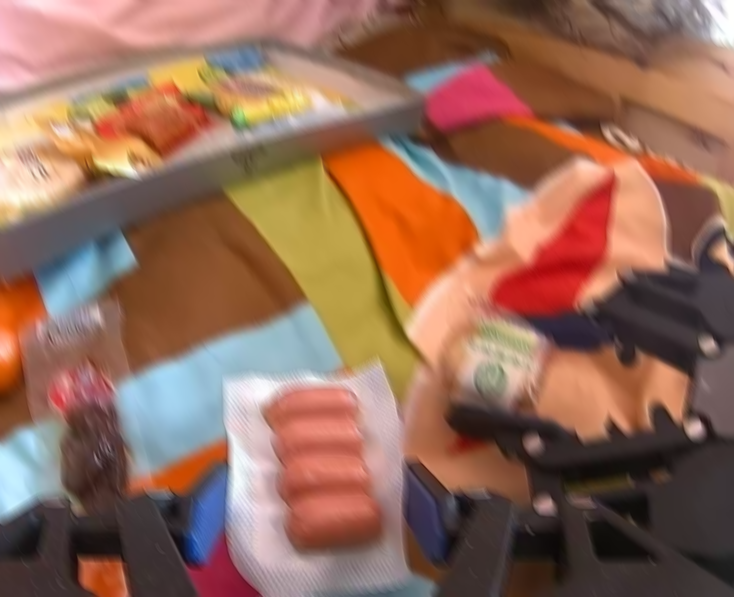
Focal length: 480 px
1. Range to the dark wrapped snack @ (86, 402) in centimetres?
17.7 centimetres
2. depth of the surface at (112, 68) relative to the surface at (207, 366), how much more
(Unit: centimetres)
17.9 centimetres
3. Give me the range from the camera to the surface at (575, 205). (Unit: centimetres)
34.4 centimetres
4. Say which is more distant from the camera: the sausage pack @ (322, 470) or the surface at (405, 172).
the surface at (405, 172)
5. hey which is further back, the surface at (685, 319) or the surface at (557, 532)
the surface at (685, 319)
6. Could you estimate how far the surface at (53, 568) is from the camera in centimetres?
5.6 centimetres
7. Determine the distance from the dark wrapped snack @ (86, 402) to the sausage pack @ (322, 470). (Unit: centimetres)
11.2 centimetres
